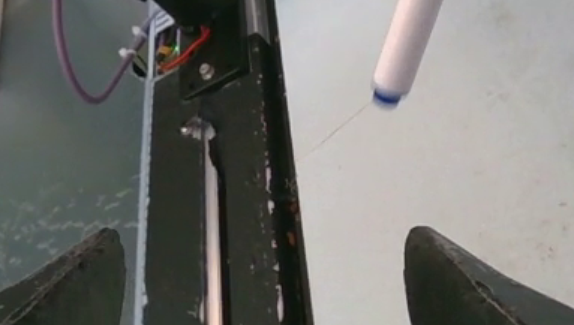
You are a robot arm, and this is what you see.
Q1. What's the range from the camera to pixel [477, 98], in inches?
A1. It's 16.1 inches away.

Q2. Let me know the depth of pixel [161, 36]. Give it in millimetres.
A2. Roughly 645 millimetres from the viewpoint.

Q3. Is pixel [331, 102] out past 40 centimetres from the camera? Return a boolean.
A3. True

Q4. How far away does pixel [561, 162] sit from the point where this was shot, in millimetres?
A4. It's 360 millimetres away.

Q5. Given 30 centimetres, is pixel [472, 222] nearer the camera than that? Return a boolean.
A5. False

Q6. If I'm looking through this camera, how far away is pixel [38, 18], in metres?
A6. 0.838 metres or so.

